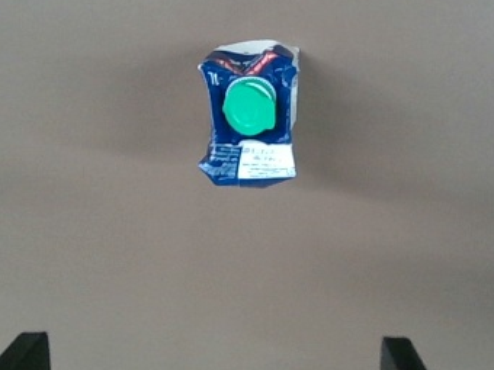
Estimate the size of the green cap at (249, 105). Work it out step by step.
True span ≈ 3.4 cm
Opposite edges: (249, 77), (249, 135)
Apparent span = 135 - 77 = 58 px
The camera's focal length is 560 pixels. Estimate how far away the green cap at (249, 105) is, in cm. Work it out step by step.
Distance from the camera = focal length * true span / apparent span = 560 * 3.4 / 58 = 32.8 cm
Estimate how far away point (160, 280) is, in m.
0.576
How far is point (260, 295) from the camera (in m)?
0.573
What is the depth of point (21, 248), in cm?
57.9
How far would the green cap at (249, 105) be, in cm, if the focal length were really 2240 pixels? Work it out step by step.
Distance from the camera = focal length * true span / apparent span = 2240 * 3.4 / 58 = 131.3 cm
